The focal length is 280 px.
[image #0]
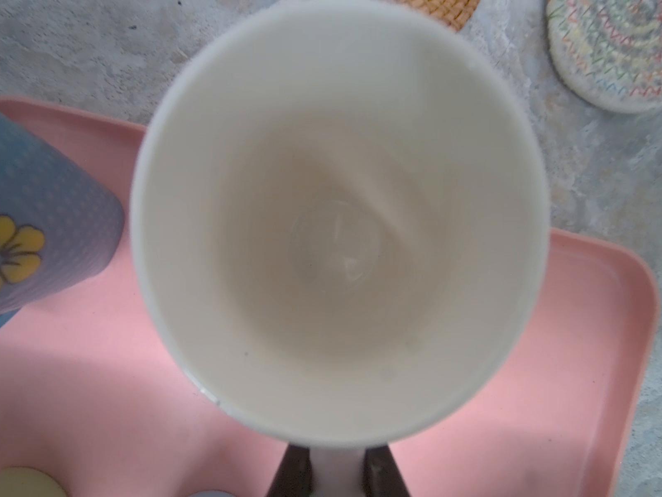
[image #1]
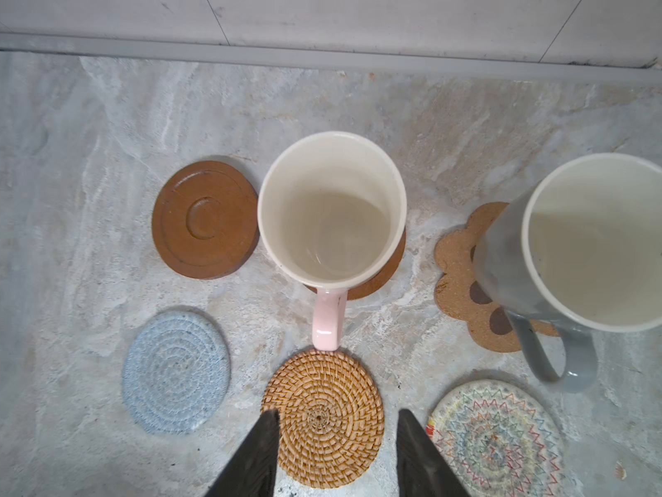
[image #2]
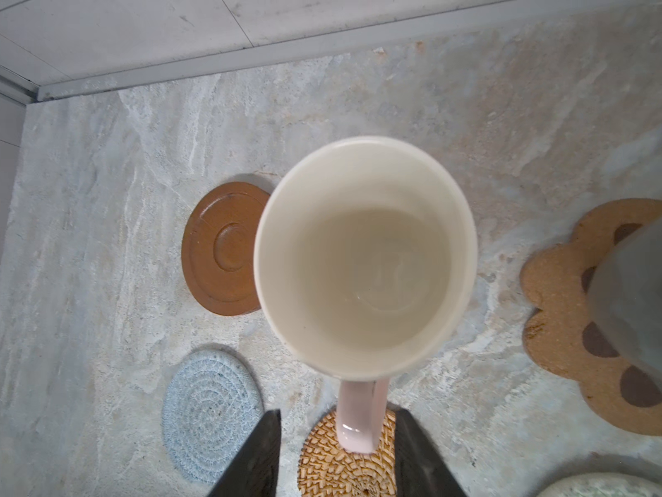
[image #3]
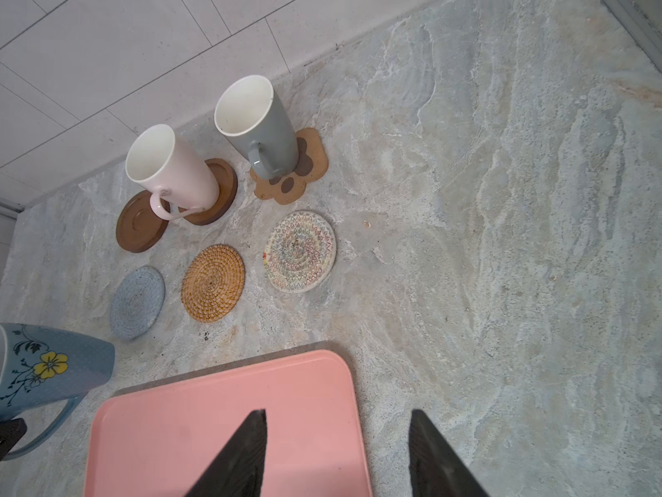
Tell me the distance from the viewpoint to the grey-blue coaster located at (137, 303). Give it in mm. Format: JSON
{"estimate_mm": 433}
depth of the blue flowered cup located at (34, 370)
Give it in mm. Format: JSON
{"estimate_mm": 261}
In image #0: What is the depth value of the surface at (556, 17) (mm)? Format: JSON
{"estimate_mm": 161}
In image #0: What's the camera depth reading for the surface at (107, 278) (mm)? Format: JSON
{"estimate_mm": 154}
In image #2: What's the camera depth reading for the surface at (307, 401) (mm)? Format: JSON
{"estimate_mm": 212}
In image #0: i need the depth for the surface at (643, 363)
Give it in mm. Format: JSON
{"estimate_mm": 154}
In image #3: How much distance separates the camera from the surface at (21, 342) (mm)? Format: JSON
{"estimate_mm": 261}
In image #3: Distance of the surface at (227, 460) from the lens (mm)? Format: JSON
{"estimate_mm": 68}
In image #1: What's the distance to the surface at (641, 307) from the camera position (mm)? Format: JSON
{"estimate_mm": 133}
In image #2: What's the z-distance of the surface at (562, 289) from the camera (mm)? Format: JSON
{"estimate_mm": 163}
